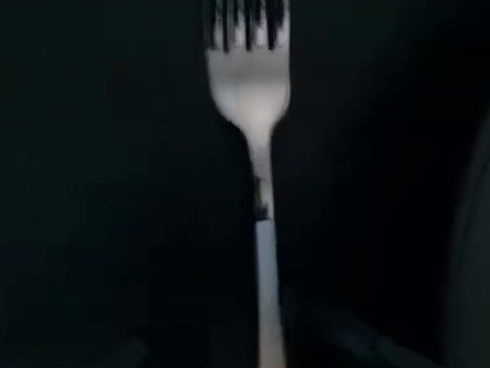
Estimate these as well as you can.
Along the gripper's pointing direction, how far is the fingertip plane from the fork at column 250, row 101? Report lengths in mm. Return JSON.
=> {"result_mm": 14}
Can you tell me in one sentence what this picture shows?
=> A fork with a silvery head and a pale handle is seen against a very dark background.
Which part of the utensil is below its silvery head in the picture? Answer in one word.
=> Handle
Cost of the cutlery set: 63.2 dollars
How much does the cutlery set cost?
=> 63.2 dollars
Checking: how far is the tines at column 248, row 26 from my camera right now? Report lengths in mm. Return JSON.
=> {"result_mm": 104}
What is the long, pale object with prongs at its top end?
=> It is a fork.
